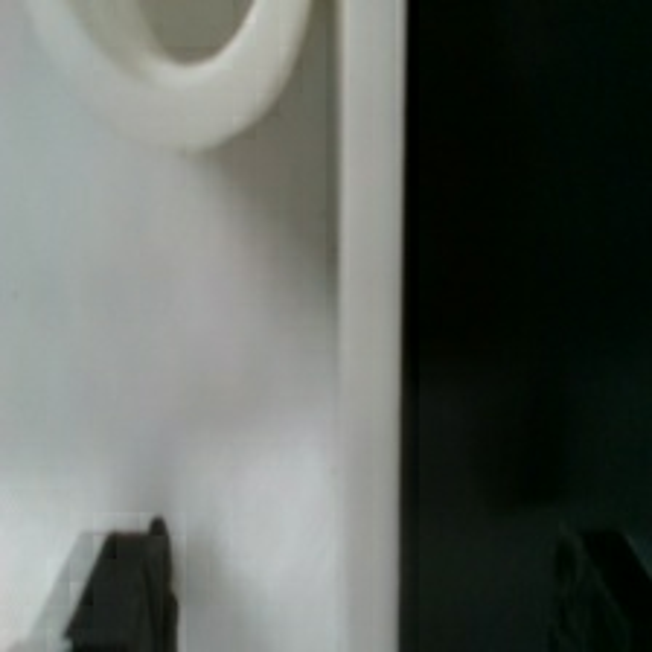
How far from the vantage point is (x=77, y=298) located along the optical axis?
79mm

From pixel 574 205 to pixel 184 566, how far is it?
0.267ft

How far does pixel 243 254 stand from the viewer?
0.260 ft

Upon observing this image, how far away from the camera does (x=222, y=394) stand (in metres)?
0.083

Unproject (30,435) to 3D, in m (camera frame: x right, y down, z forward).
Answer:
(-0.054, 0.012, 0.083)

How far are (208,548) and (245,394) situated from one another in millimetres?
19

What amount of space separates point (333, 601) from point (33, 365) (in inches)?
2.34

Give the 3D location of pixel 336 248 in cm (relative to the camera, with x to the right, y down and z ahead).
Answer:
(0.1, -0.7, 8.0)

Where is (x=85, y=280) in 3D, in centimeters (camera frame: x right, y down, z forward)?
(-4.2, -0.4, 7.9)

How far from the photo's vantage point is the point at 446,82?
0.079 metres

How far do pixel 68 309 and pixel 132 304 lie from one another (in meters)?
0.011

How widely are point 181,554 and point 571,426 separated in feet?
0.251

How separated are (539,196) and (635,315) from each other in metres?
0.024

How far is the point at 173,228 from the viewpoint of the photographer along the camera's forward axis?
7.8cm

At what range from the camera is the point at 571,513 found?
0.305ft

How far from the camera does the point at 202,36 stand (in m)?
0.073

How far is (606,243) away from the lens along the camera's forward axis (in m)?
0.085

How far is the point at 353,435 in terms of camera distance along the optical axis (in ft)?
0.179
